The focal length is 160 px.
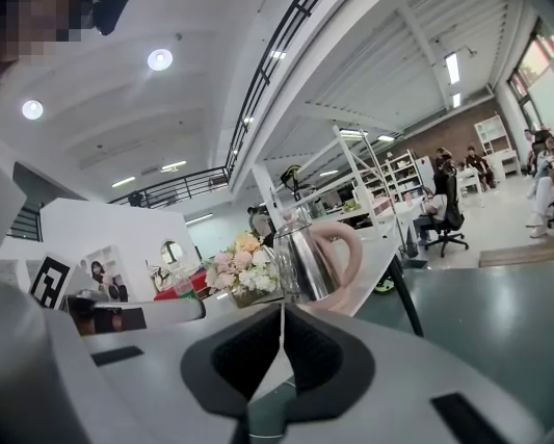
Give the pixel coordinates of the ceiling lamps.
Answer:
(158,59)

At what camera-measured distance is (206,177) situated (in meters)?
5.11

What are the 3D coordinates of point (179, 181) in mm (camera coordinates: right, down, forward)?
(-3469, -1445, 5010)

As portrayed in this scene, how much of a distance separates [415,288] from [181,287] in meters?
1.66

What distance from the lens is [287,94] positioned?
177.0 centimetres

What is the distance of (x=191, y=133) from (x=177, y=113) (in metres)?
1.18

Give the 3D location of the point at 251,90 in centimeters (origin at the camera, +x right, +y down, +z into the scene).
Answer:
(-54.0, -264.7, 263.3)

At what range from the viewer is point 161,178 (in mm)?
6394

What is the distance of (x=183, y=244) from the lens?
3282 mm

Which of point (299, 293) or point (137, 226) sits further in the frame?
point (137, 226)

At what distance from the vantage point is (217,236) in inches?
223.42

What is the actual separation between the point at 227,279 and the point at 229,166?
5.51 meters

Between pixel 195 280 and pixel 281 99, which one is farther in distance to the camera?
pixel 281 99

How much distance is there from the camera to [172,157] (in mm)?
5997

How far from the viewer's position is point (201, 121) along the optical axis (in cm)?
491.6

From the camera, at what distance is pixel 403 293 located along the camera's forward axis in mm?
517

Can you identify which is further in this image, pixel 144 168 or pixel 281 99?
pixel 144 168

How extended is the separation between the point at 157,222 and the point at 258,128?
2.86 metres
